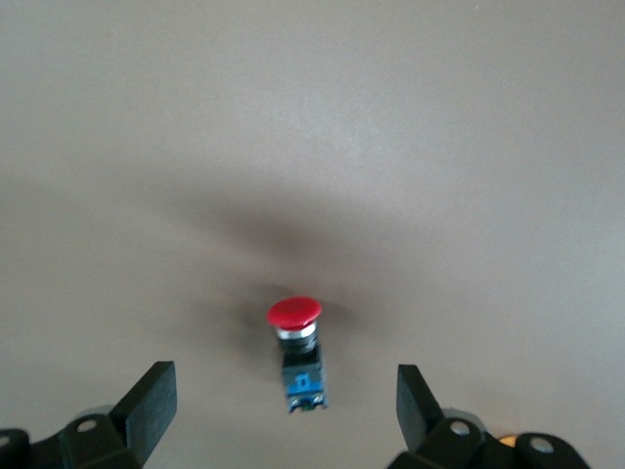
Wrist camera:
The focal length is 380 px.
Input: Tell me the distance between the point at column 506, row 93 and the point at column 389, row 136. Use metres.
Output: 0.089 metres
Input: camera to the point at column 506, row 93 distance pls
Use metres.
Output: 0.268 metres
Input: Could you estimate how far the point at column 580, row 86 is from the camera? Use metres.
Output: 0.267 metres
